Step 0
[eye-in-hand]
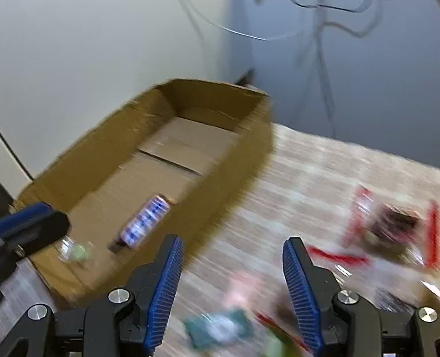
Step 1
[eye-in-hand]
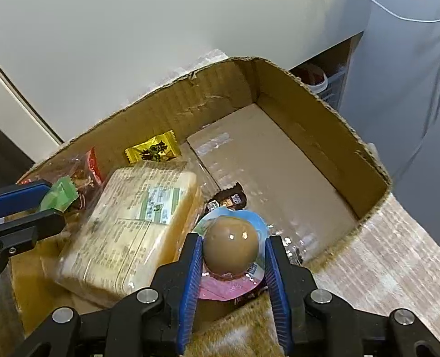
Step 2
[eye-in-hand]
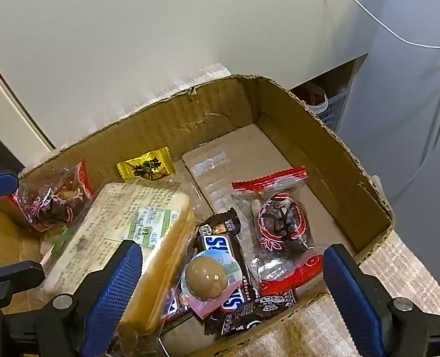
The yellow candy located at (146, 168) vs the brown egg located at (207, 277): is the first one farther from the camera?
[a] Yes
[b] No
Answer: a
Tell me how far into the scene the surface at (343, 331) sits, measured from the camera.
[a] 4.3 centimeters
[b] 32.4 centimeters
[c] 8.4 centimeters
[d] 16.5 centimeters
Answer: d
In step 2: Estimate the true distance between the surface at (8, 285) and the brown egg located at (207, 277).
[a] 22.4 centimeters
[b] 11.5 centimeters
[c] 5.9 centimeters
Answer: b
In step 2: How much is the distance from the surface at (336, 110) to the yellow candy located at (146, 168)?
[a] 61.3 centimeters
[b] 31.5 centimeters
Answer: a
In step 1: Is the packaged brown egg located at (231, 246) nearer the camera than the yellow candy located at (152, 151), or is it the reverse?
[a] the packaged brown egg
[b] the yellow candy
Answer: a
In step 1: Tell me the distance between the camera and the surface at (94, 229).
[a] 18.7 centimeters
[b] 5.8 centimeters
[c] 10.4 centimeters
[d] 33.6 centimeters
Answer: a
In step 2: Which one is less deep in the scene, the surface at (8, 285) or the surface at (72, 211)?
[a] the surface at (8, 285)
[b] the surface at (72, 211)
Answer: a
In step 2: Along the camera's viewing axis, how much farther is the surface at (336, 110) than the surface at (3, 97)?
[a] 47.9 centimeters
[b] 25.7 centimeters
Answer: a
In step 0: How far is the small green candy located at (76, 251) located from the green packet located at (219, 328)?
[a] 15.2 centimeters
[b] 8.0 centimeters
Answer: a
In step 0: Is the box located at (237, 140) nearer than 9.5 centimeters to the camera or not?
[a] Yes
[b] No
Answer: b
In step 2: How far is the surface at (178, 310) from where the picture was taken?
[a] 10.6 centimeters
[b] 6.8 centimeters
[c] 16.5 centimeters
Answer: c
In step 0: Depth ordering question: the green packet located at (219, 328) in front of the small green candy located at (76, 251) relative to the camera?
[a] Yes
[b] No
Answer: a
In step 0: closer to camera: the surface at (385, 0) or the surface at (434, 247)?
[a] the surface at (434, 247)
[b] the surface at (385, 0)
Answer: a
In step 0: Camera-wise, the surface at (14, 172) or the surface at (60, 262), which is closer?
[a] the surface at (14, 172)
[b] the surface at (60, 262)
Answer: b
